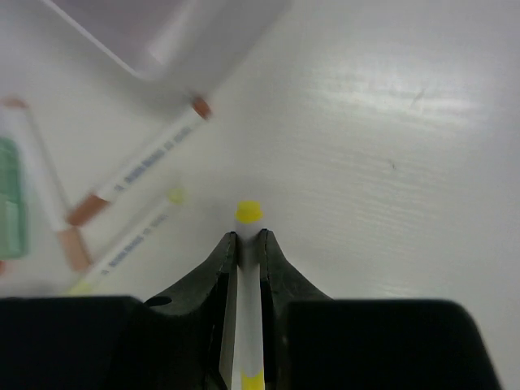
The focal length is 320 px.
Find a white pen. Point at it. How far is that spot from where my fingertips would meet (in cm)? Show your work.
Where the fingertips would meet: at (250, 238), depth ~ 14.9 cm
White pen: at (140, 164), depth ~ 20.5 cm
Forward = object depth - fingertip depth = 20.5 - 14.9 = 5.6 cm
Right of the fingertips ~ -7.2 cm
Down from the fingertips ~ -4.0 cm
Total distance = sqrt(forward**2 + right**2 + down**2) = sqrt(5.6**2 + (-7.2)**2 + (-4.0)**2) = 10.0 cm
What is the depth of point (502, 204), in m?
0.192
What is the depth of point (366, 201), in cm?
20.0
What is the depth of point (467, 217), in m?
0.195
